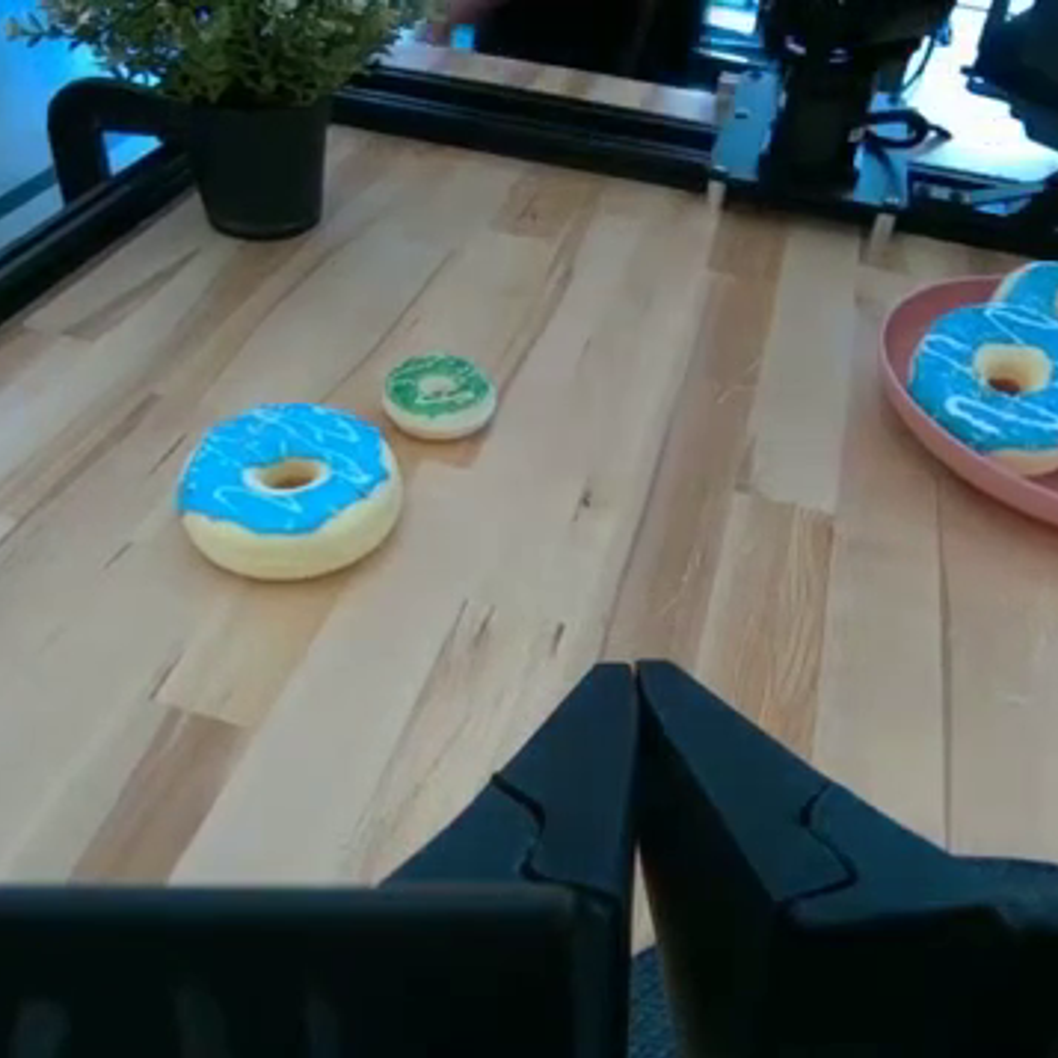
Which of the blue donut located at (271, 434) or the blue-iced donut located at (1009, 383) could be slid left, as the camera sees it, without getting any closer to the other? The blue donut.
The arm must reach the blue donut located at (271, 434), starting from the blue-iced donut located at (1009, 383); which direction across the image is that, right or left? Left.
